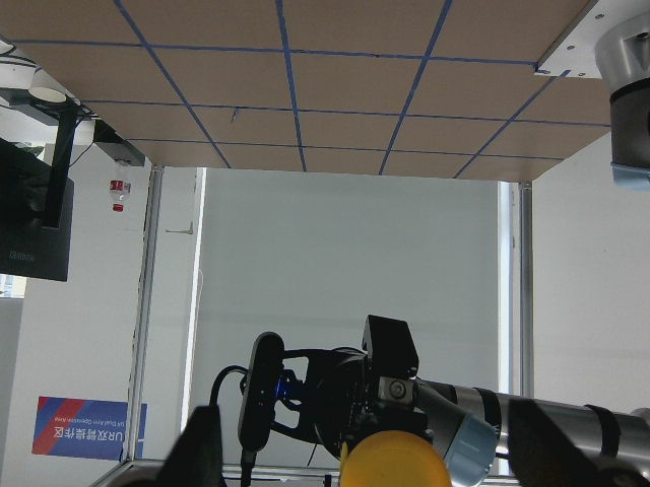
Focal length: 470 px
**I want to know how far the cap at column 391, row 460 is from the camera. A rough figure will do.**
It's roughly 9in from the lens.

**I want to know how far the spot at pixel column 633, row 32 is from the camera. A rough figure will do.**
It's roughly 26in from the lens.

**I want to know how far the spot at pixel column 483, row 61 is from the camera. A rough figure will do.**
It's roughly 32in from the lens.

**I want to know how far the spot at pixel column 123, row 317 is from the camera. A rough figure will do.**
It's roughly 100in from the lens.

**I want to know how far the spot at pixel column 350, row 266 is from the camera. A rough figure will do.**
It's roughly 102in from the lens.

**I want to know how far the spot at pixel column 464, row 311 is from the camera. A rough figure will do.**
It's roughly 100in from the lens.

